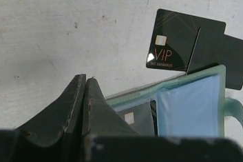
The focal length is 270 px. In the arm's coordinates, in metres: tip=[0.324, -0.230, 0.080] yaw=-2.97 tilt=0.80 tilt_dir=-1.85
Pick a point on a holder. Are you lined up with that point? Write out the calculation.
Holder: pixel (189, 104)
Spot straight below the gripper: (54, 60)
Error right in the picture ≈ 0.126 m
Error up in the picture ≈ -0.051 m
Picture right, in the arm's axes = (cos(yaw), sin(yaw)) = (cos(-2.97), sin(-2.97)) = (-0.985, -0.171)
Picture up, in the arm's axes = (-sin(yaw), cos(yaw)) = (0.171, -0.985)
Move = error right × picture right + error up × picture up = 0.126 × (-0.985, -0.171) + (-0.051) × (0.171, -0.985) = (-0.133, 0.029) m
Goal = tip + move = (0.324, -0.230) + (-0.133, 0.029) = (0.191, -0.201) m
Distance to move = √((-0.133)² + 0.029²) = 0.136 m
Lined up (within 0.02 m)? 0.136 ≥ 0.02, so no
